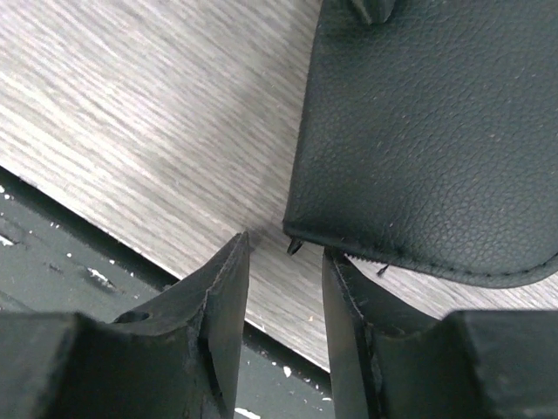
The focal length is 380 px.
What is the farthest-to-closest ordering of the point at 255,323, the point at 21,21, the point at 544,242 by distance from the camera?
the point at 255,323 > the point at 21,21 > the point at 544,242

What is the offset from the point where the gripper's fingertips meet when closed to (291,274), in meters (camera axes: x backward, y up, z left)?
(-0.007, -0.010, -0.002)

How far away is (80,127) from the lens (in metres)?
0.140

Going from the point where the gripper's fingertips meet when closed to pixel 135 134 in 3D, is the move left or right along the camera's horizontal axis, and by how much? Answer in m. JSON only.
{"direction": "left", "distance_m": 0.056}

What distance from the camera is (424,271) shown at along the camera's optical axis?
113 millimetres

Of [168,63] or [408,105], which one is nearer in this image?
[408,105]

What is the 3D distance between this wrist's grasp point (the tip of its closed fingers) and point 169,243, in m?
0.047

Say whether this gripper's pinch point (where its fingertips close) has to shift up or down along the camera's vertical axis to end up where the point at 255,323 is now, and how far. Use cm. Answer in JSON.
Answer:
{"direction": "down", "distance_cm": 3.2}

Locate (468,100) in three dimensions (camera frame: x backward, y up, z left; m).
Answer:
(-0.105, 0.031, -0.054)

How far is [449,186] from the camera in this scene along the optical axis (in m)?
0.108

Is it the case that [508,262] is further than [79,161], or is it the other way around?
[79,161]

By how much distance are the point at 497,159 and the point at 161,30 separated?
0.116 metres

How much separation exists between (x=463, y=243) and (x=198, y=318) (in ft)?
0.259

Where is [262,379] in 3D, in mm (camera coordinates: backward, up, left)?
(-170, -77, 7)

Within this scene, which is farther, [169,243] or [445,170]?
[169,243]

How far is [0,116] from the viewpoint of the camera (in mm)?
139

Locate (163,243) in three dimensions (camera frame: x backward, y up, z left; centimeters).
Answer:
(-15.3, -1.4, 4.6)

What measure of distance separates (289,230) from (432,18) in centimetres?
7.5

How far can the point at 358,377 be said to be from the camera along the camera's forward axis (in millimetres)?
64

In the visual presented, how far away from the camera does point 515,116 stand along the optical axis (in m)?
0.103

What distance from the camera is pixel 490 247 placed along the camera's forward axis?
0.353 feet

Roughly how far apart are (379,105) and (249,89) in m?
0.050

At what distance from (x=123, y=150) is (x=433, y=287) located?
137 mm

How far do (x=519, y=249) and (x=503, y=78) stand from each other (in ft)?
0.160

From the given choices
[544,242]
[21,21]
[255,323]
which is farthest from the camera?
[255,323]

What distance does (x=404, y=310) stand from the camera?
0.081 m

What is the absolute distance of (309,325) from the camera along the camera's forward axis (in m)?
0.163
